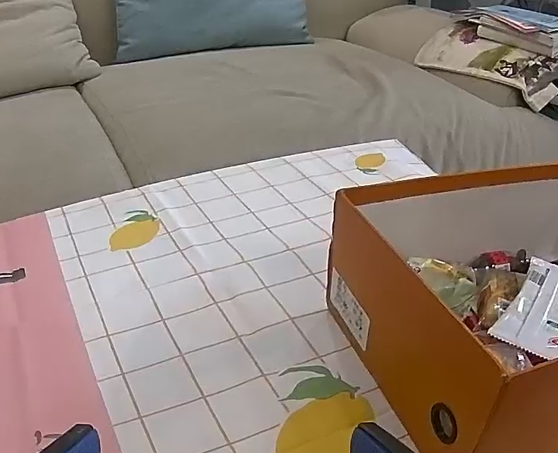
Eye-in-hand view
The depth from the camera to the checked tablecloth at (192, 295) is 507 mm.
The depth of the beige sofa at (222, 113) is 886 mm.
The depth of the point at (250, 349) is 447 mm.
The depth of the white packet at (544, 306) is 397 mm.
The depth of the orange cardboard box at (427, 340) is 336 mm.
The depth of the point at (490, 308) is 417 mm.
